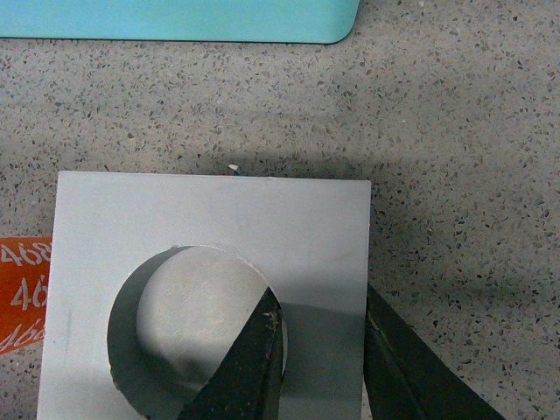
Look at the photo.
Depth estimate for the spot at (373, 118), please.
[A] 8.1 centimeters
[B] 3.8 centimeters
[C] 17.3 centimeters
[C]
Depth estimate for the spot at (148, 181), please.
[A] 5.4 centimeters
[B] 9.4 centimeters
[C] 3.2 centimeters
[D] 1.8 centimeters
[B]
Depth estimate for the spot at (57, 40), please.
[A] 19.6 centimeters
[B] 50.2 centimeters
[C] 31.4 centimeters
[A]
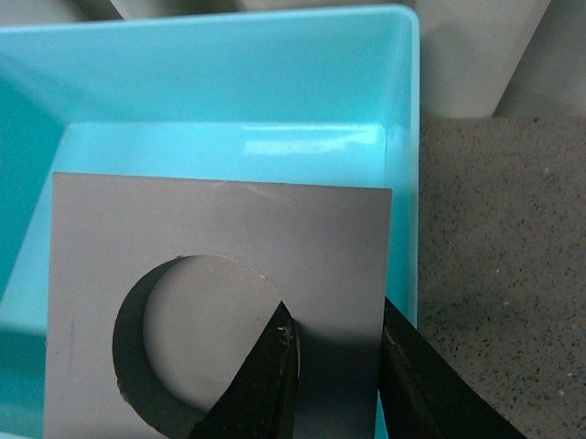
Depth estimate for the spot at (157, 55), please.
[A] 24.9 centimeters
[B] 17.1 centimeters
[A]
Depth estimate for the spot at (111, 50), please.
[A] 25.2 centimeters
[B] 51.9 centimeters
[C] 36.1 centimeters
[A]
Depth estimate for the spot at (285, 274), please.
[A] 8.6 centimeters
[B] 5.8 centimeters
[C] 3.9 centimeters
[A]
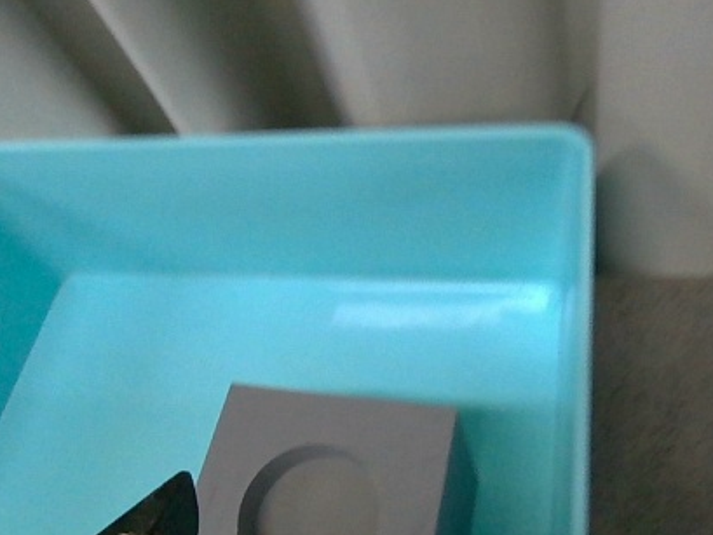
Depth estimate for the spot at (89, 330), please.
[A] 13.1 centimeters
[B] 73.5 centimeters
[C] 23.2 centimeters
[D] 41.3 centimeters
[D]
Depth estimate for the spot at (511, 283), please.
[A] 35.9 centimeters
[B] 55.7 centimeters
[A]
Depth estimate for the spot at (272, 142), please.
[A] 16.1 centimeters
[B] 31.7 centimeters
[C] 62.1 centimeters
[B]
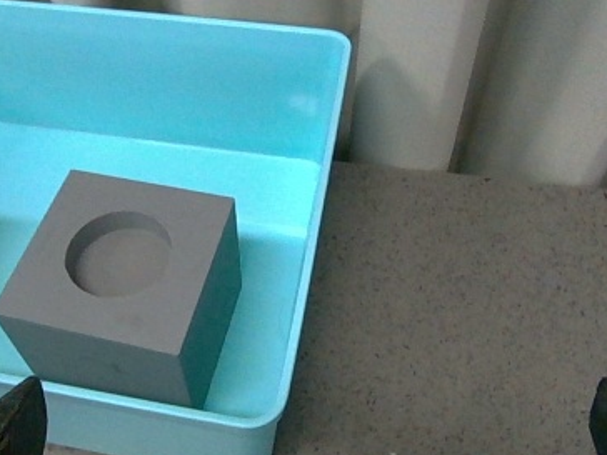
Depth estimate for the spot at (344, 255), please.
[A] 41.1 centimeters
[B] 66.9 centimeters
[A]
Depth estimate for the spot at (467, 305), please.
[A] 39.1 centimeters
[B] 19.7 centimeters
[A]
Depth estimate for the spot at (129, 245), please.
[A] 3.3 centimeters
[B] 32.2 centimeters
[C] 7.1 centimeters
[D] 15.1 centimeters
[B]
